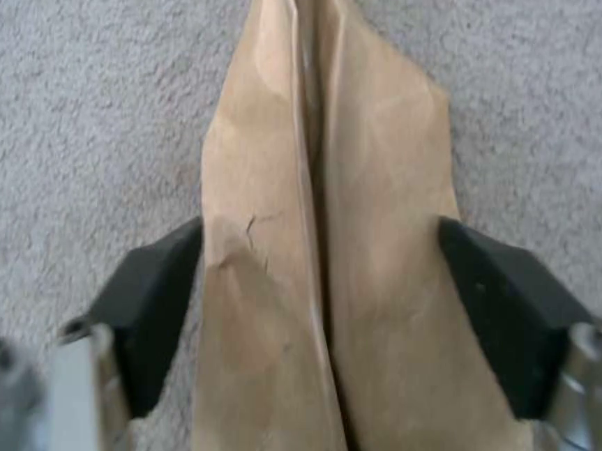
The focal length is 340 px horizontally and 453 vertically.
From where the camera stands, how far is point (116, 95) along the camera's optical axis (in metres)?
0.152

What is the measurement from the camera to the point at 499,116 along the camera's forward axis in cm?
14.0

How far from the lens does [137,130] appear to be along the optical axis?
0.481ft

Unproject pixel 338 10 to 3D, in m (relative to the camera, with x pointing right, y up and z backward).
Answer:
(0.016, 0.068, -0.146)

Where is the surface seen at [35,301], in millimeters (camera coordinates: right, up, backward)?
(-108, -23, -134)

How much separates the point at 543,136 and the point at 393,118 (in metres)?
0.058

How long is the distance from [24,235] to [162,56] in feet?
0.272

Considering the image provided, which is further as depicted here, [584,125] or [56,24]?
[56,24]

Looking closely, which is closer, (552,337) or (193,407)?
(552,337)

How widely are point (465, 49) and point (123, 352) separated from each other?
0.152 metres

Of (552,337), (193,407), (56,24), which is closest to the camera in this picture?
(552,337)

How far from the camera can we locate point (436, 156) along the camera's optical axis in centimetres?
13.8

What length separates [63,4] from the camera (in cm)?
16.9

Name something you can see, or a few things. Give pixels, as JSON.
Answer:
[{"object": "paper bag", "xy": [324, 263]}]

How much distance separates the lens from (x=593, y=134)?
13.4cm

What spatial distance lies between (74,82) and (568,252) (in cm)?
21.4

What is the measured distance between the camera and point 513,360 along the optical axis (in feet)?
0.302

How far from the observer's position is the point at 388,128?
13.6cm
